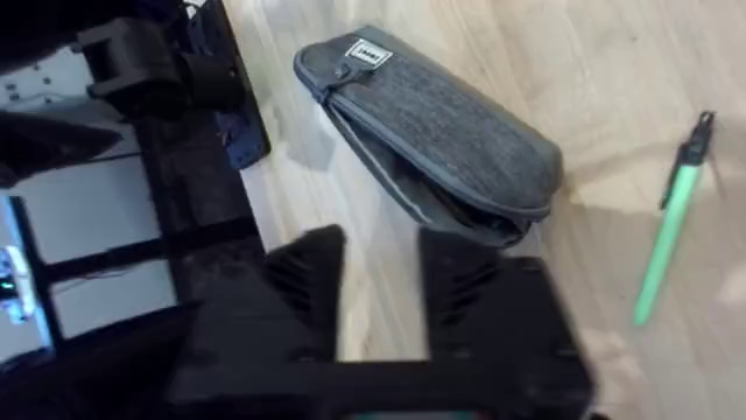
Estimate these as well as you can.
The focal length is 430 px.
What depth would a depth sensor at the camera report for the bag located at column 464, row 165?
Answer: 264 millimeters
How far is the green pen located at column 692, row 151 from where the picture was taken?
Answer: 258 millimeters
How far does the bag located at column 464, row 165 extend at its longest?
Answer: 218 millimeters
